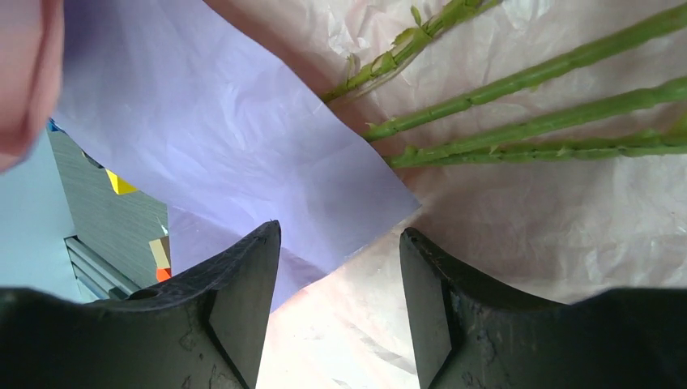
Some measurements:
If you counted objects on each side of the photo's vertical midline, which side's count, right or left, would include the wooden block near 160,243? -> left
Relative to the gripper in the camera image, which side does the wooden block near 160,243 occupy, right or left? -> left
